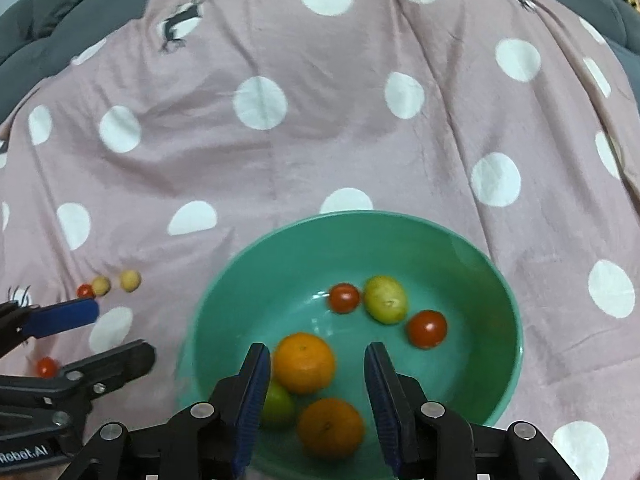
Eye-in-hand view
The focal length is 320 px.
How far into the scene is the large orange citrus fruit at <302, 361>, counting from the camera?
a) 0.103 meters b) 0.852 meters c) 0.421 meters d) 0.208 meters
d
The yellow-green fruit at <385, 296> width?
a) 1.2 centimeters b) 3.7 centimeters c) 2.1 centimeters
b
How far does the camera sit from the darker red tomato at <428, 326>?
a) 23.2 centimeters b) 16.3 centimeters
a
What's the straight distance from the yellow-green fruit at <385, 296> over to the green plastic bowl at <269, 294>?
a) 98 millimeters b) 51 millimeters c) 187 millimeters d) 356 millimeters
a
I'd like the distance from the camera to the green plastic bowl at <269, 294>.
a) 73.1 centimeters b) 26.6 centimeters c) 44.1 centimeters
b
